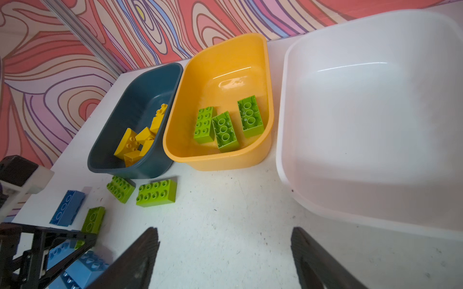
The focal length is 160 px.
- which way to nudge the arm for the yellow tub located at (225, 70), left or right
Use a full sentence.
- Compared with the jaws, the yellow tub located at (225, 70) is off to the right.
- which way to nudge the arm for the white tub located at (375, 100), left or right
Use a full sentence.
- Compared with the jaws, the white tub located at (375, 100) is off to the right.
- which way to nudge the arm for the teal tub located at (140, 100), left or right
Use a full sentence.
- Compared with the jaws, the teal tub located at (140, 100) is off to the left.
- To aim straight at the yellow tub located at (225, 70), how far up or down in the gripper frame should the gripper travel? (in cm) Use a full sentence.
- The gripper's vertical error to the yellow tub located at (225, 70), expressed in its own frame, is 6.3 cm up.
